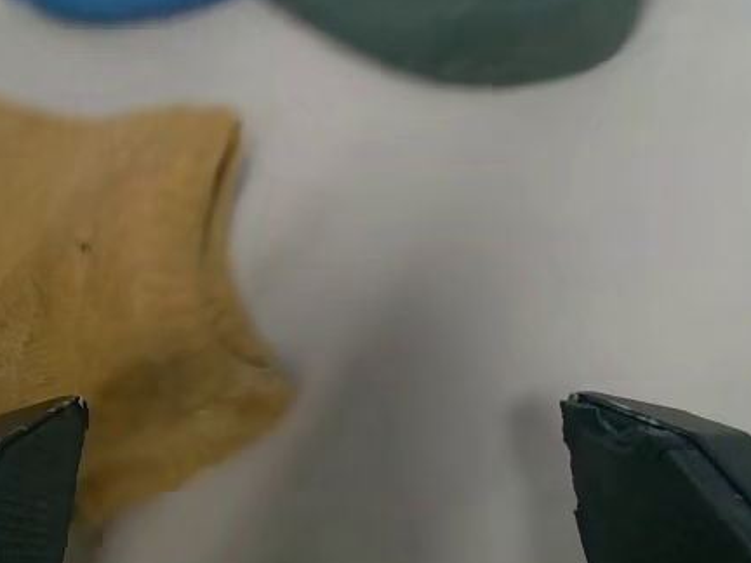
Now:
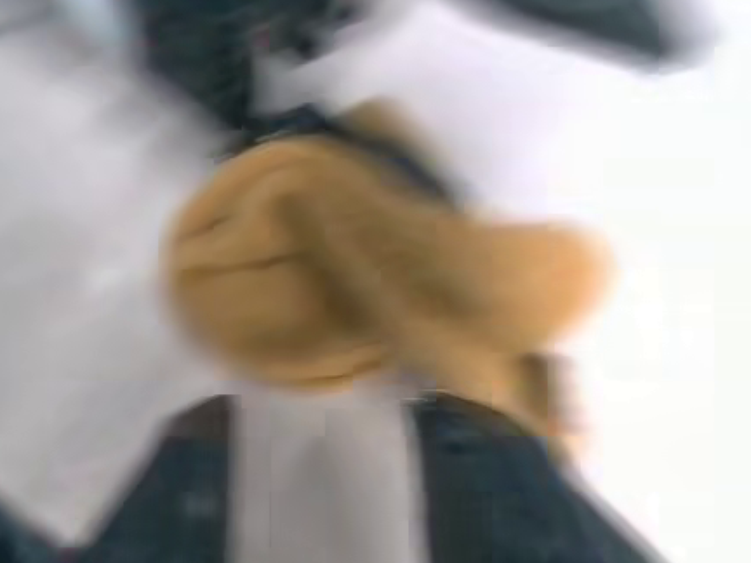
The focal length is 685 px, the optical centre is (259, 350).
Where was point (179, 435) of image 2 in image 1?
on the gripper
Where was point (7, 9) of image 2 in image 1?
out of view
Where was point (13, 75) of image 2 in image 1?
out of view
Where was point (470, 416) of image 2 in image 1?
on the gripper
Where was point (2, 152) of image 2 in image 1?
out of view
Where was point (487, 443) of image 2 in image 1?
on the gripper
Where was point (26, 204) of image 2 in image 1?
out of view
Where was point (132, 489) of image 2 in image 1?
on the gripper
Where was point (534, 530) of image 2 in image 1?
on the gripper
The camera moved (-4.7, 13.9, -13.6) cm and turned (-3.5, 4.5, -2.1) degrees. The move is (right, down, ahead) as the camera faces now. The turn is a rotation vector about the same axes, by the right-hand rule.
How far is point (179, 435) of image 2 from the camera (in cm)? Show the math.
In image 1: it moves with the camera, so can't triangulate
Depth by eye: about 8.2 cm
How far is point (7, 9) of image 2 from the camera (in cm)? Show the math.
In image 1: out of view, so can't triangulate
Depth by eye: about 23.8 cm
